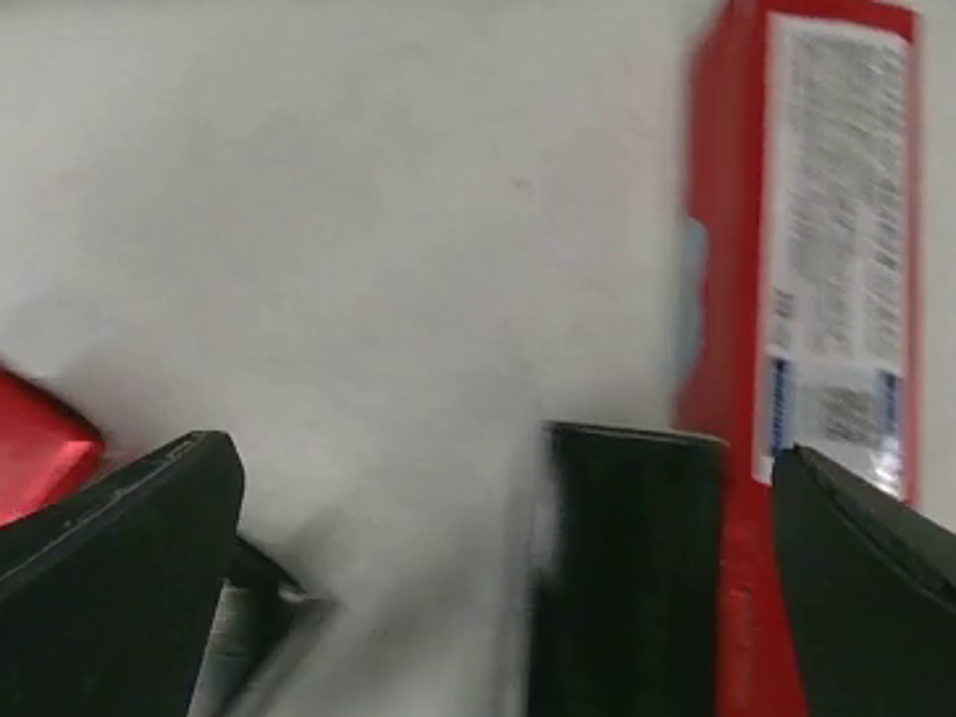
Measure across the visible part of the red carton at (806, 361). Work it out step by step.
True size ≈ 5.4 cm
Endpoints: (693, 359), (918, 364)
Size in pixels = √((918 − 693)² + (364 − 359)²) = 225 px
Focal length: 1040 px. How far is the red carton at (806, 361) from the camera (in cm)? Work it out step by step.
Depth = focal length × true size / size in pixels = 1040 × 5.4 / 225 = 25.0 cm
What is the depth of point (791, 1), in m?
0.265
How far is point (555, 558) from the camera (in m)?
0.216
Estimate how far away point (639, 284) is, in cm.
28.4
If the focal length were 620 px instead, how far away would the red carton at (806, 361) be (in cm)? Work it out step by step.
Depth = focal length × true size / size in pixels = 620 × 5.4 / 225 = 14.9 cm
